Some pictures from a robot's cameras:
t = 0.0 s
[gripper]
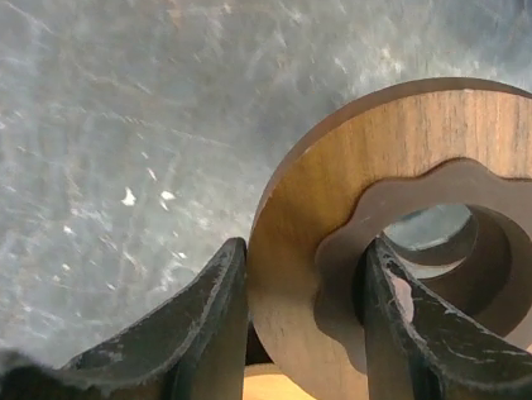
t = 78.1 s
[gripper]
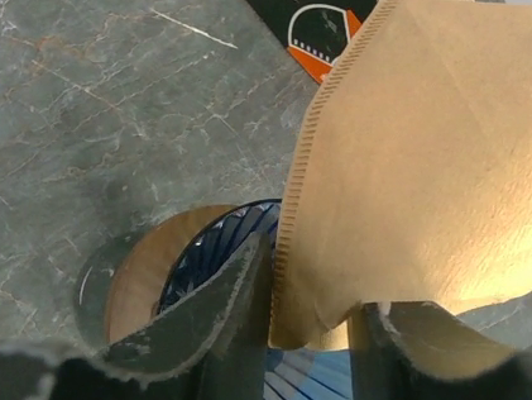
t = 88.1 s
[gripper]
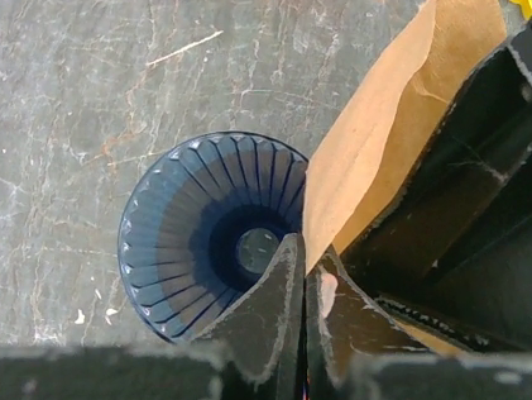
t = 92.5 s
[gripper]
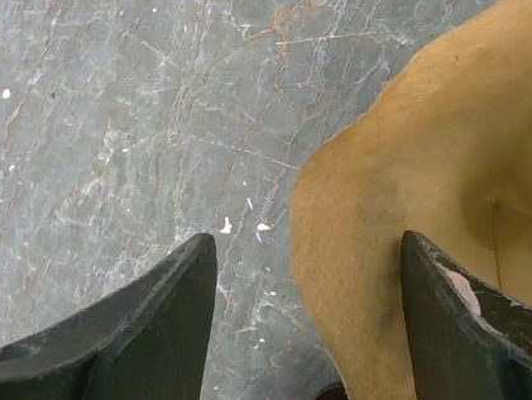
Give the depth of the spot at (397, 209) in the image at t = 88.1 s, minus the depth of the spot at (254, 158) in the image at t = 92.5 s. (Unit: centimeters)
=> -22.0 centimetres
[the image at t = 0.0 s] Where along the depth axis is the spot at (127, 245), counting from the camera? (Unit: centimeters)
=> 37.9 centimetres
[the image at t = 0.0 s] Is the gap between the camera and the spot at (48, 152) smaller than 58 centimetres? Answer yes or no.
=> yes
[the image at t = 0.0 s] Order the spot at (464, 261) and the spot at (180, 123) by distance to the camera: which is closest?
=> the spot at (464, 261)
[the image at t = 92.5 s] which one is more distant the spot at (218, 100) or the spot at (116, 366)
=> the spot at (218, 100)
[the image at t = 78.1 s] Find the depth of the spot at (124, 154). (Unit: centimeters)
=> 37.3 centimetres
